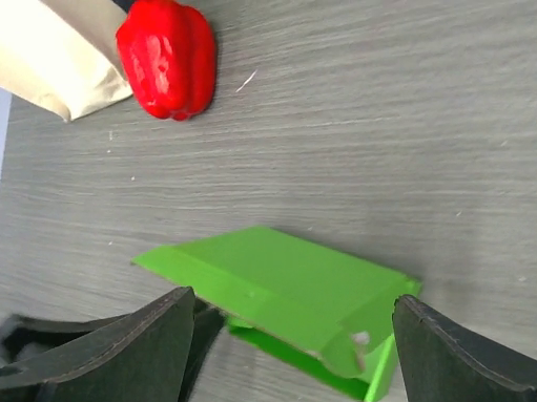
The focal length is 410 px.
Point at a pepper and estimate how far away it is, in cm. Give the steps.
Position in the image: (166, 44)
Edge pixels: (121, 60), (215, 60)
Apparent size = 215 - 121 = 94 px
Real size ~ 7.9 cm
Depth = focal length * real size / apparent size = 410 * 7.9 / 94 = 34.5 cm
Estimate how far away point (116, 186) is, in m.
0.433
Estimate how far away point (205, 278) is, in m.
0.216
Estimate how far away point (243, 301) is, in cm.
19.7
